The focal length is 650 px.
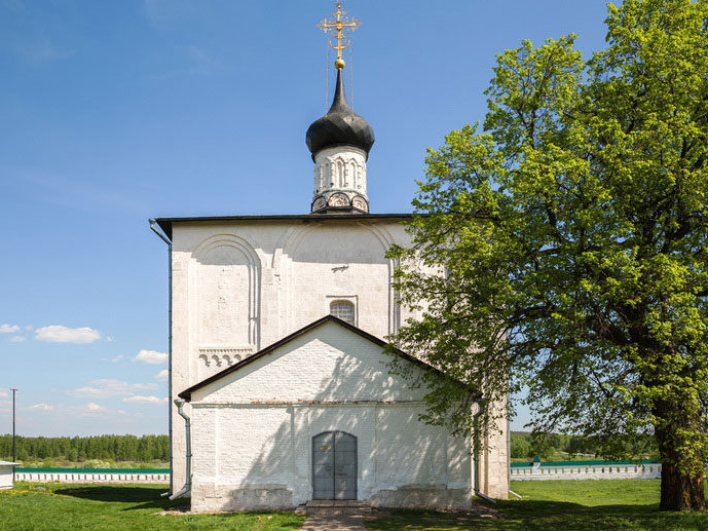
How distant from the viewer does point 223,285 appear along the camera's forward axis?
20.6m

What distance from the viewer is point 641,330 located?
12.3 metres

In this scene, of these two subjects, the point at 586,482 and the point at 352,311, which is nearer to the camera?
the point at 352,311

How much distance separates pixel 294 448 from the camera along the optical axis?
14.9m

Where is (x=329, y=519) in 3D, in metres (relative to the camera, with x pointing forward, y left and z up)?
(13.19, 0.50, -5.18)

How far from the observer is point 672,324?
1117 cm

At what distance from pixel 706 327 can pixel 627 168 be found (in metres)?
2.99

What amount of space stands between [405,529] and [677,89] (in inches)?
378

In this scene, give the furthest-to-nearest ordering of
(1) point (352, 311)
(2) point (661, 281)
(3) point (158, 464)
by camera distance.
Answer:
(3) point (158, 464) → (1) point (352, 311) → (2) point (661, 281)

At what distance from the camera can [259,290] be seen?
67.1 ft

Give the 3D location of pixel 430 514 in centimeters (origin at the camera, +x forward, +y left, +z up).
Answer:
(1400, -164, -537)

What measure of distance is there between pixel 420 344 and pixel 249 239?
8.37m

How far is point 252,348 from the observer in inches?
790

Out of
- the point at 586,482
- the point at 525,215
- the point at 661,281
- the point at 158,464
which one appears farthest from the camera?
the point at 158,464

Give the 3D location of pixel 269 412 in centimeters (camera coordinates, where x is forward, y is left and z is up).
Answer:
(1509, 197, -343)

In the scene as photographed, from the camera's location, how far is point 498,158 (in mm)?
13214

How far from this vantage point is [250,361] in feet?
50.1

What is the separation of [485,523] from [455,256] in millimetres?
5400

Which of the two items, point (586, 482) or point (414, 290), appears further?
point (586, 482)

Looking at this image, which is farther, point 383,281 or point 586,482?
point 586,482

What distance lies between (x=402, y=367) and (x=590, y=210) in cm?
570

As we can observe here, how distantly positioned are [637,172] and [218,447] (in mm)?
10590

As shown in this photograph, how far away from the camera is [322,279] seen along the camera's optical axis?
20.6 metres
